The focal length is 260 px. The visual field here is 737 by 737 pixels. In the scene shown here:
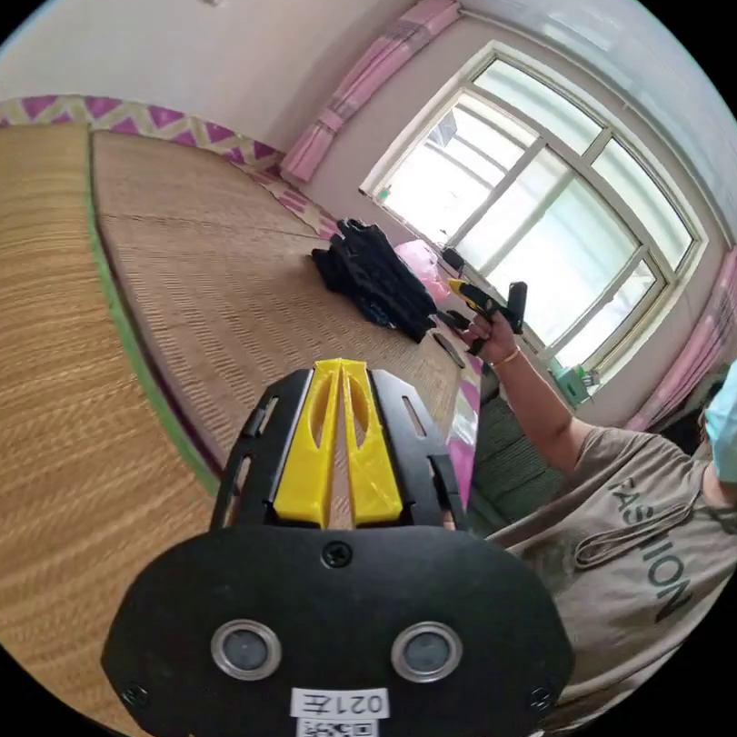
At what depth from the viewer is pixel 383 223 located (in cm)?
224.6

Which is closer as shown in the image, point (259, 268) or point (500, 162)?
point (259, 268)

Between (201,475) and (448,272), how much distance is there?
224.5 centimetres

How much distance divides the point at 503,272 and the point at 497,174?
100.3cm

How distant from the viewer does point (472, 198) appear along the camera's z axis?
6.852 ft

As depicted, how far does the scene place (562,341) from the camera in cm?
213.9

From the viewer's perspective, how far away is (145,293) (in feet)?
1.23

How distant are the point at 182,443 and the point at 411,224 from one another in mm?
2662

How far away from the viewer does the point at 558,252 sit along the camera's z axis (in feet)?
6.43

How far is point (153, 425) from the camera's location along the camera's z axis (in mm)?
275

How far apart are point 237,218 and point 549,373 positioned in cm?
273.0

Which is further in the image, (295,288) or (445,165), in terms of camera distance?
(445,165)

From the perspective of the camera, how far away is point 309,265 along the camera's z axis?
3.333 feet

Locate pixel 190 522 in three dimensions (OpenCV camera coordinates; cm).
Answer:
(-21.7, 19.7, 23.5)

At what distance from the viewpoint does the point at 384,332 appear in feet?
3.38

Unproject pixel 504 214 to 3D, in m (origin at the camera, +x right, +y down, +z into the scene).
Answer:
(1.363, -1.466, 2.037)

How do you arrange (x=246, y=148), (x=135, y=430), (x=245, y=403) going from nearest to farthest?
1. (x=135, y=430)
2. (x=245, y=403)
3. (x=246, y=148)
